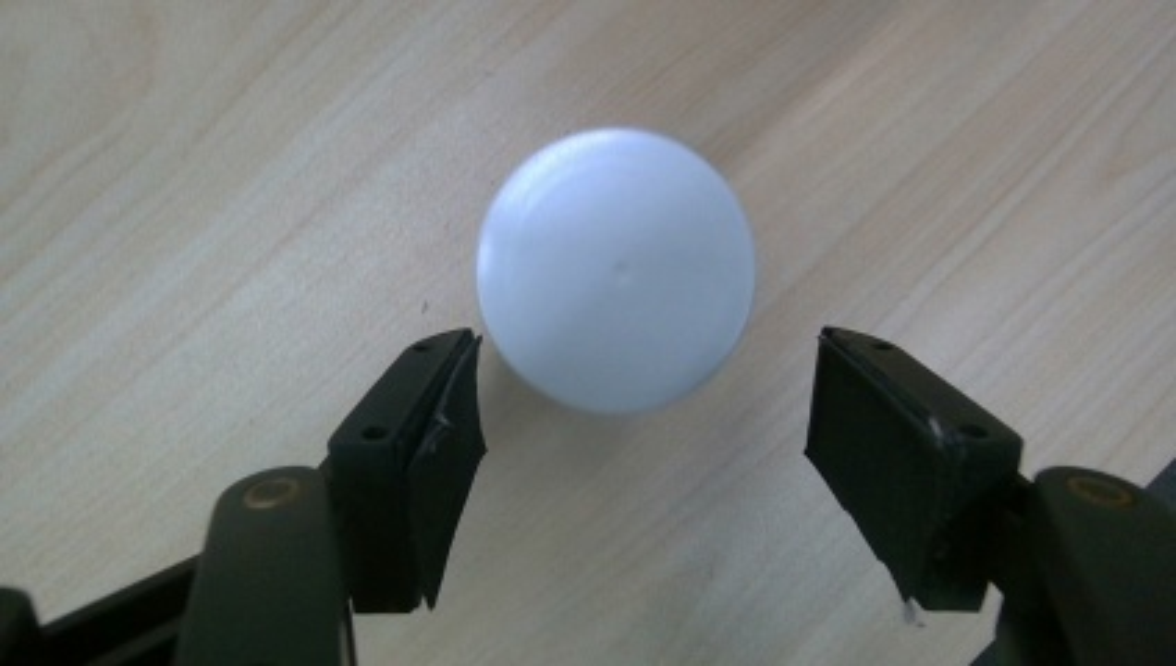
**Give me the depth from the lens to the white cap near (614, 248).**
8.3 centimetres

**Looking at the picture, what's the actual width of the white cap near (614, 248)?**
3.9 centimetres

